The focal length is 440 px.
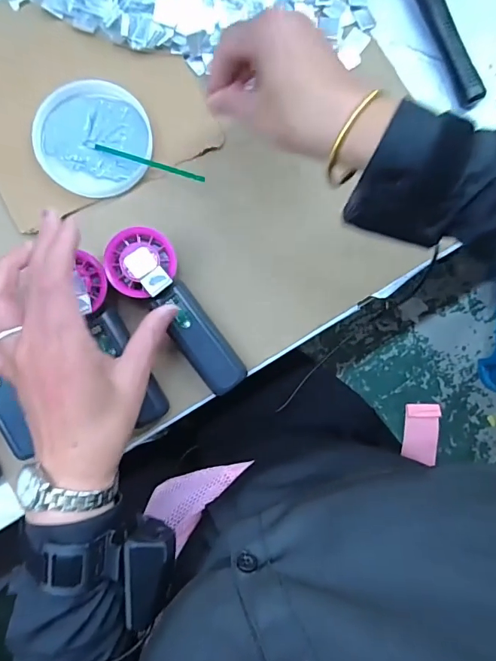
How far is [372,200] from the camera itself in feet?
0.99

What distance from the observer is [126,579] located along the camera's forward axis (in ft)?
0.99

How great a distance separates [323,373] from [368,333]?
0.61 metres

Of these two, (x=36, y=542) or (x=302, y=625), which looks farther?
(x=36, y=542)

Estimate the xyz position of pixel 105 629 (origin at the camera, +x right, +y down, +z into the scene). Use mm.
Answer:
(-97, 206, 305)

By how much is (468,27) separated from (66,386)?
51.5 cm

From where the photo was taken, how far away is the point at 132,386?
30.8 centimetres

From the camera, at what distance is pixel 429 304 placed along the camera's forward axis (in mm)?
1186

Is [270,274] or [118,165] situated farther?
[270,274]

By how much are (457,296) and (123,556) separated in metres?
1.12

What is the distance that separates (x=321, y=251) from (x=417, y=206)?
18.0 cm

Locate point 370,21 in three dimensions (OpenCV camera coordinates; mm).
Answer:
(124, -310, 447)

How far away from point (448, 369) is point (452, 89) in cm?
86.7

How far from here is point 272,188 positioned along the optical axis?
1.462 feet

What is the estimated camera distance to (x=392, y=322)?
1.17 m

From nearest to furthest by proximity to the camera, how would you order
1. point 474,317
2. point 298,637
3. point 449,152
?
point 298,637, point 449,152, point 474,317

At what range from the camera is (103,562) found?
0.30 meters

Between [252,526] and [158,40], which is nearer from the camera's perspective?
[252,526]

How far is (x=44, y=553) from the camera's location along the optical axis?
286 mm

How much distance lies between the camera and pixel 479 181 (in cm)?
24.7

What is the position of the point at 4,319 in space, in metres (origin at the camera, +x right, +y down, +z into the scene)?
(-0.153, -0.006, 0.285)

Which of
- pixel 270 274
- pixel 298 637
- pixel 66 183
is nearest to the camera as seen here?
pixel 298 637

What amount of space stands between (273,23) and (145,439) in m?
0.34
